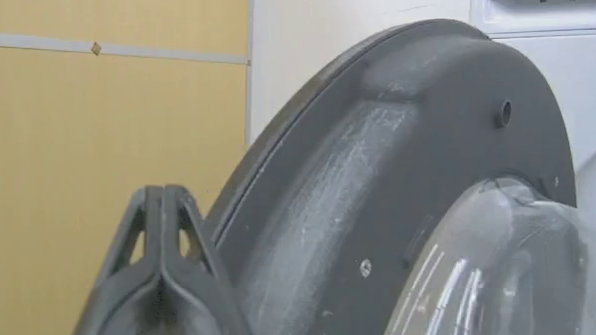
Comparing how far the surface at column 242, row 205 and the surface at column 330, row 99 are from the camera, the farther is the surface at column 330, row 99.
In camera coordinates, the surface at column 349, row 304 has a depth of 19 cm.
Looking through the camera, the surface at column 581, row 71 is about 52 cm away.
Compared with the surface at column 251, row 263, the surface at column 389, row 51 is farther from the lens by 6 cm.
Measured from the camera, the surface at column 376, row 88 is 21 cm away.
